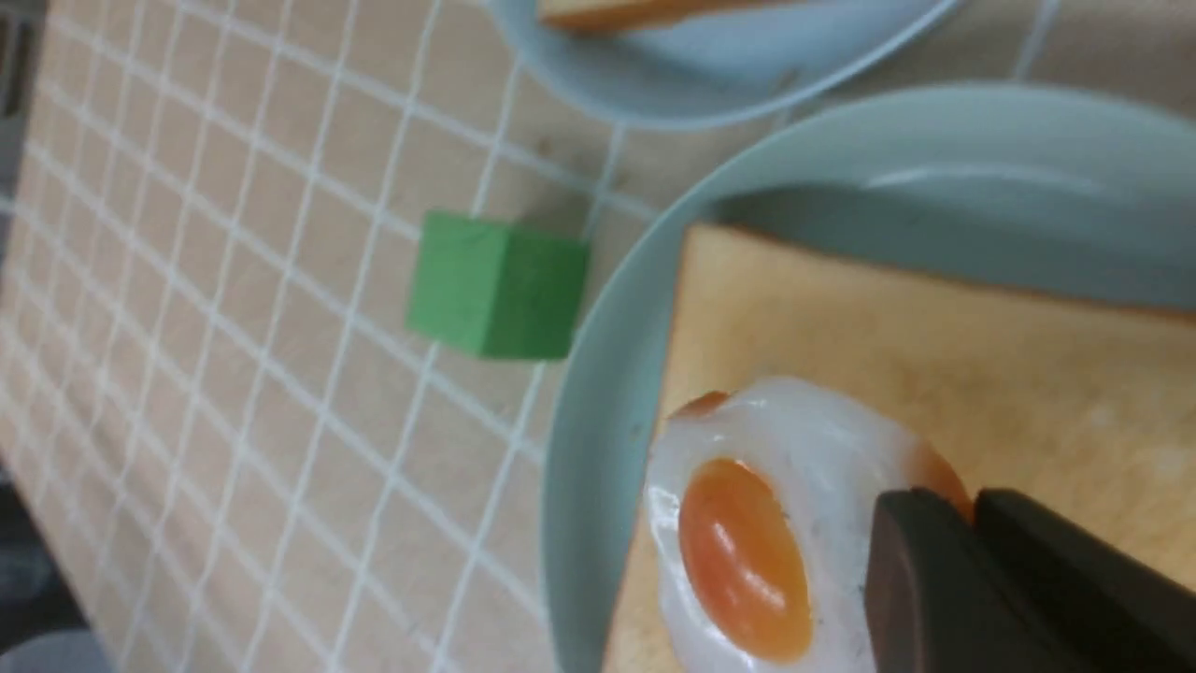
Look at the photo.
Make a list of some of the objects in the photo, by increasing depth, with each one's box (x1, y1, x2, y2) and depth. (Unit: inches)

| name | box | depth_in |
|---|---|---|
| bread slice | [604, 225, 1196, 673] | 5.8 |
| light blue plate | [542, 86, 1196, 673] | 6.5 |
| light blue plate | [490, 0, 961, 130] | 8.6 |
| green cube | [406, 211, 589, 359] | 9.0 |

